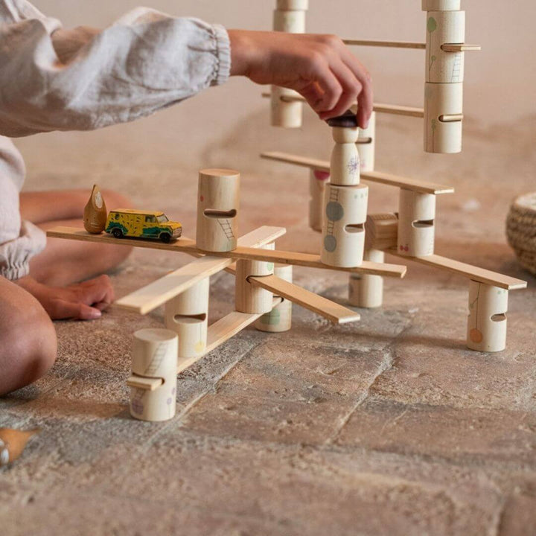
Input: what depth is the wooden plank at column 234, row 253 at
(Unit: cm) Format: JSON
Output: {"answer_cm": 112.5}
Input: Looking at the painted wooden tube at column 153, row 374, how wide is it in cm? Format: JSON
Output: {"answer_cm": 3.3}
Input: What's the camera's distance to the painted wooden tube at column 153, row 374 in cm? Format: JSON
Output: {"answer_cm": 105.2}
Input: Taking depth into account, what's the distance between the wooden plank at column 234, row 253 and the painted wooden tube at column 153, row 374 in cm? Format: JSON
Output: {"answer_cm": 13.1}
